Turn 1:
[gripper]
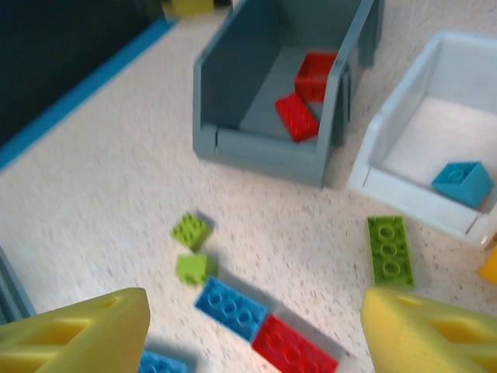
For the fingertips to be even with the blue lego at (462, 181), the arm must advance 182 mm.
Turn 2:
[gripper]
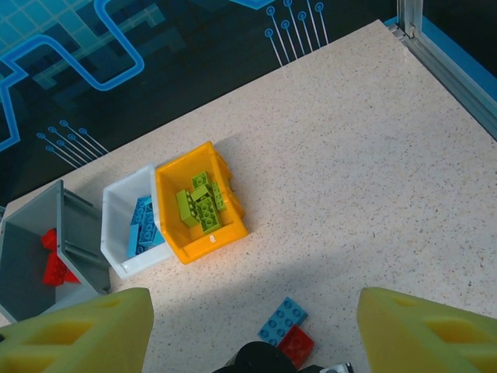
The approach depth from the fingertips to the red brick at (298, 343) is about 183 mm.
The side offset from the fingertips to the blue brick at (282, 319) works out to 41 mm to the right.
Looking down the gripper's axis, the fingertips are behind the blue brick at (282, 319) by 211 mm.
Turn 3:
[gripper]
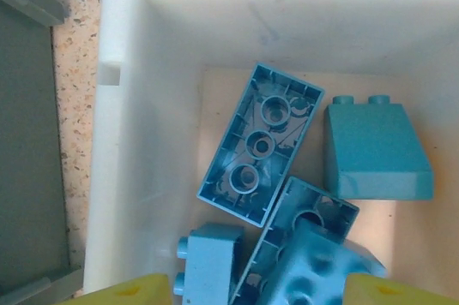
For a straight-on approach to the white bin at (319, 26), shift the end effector 20 mm to the right and 65 mm up.
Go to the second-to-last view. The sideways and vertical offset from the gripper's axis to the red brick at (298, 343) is 57 mm to the right and 262 mm down.
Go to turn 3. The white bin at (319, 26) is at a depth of 109 mm.
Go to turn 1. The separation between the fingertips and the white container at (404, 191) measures 219 mm.
